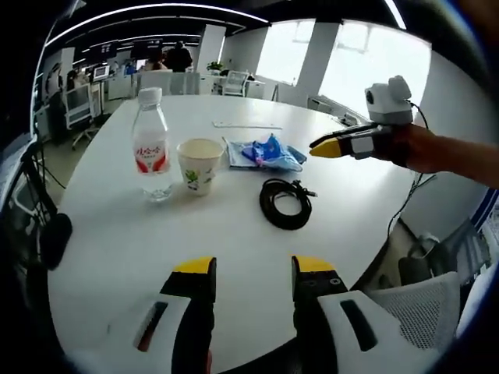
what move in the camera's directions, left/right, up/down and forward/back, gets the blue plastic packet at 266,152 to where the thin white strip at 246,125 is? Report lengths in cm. 5.9 to the left, 14.0 up, 17.7 forward
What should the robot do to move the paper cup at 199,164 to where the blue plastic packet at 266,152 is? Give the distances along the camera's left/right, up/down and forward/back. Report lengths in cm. 11.0 to the right, 5.5 up, 18.8 forward
